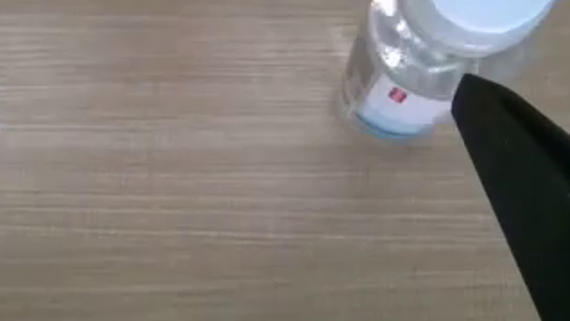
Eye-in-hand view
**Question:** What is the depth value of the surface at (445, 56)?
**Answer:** I'd say 19.8 centimeters.

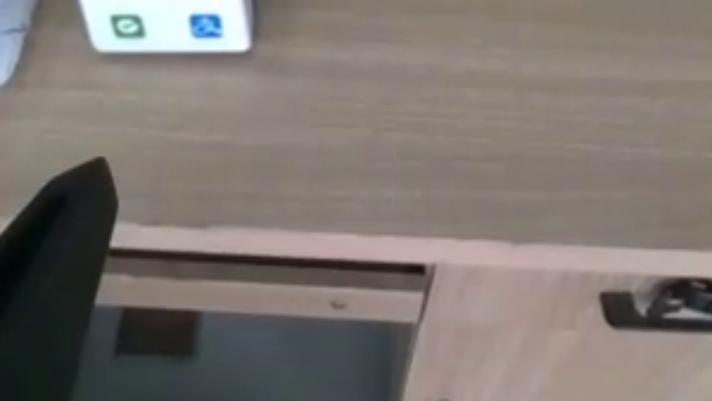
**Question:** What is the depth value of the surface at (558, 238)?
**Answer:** I'd say 42.7 centimeters.

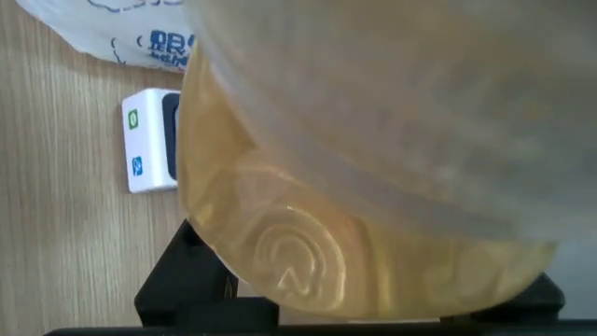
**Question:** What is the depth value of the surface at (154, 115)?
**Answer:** I'd say 28.2 centimeters.

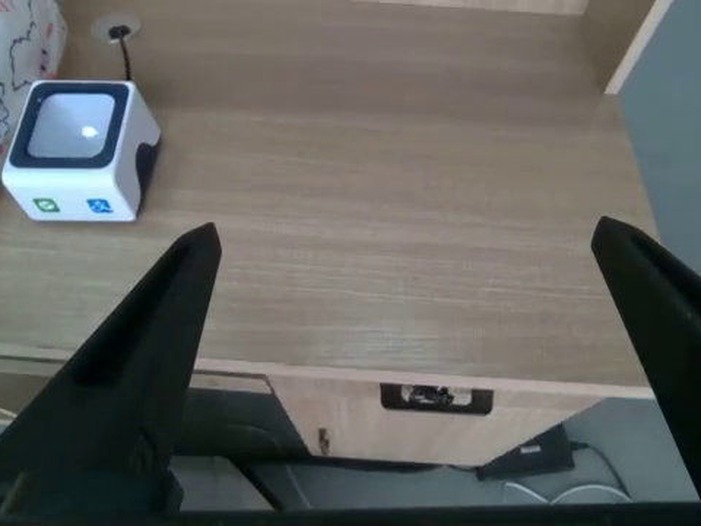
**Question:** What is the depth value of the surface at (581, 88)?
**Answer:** I'd say 54.6 centimeters.

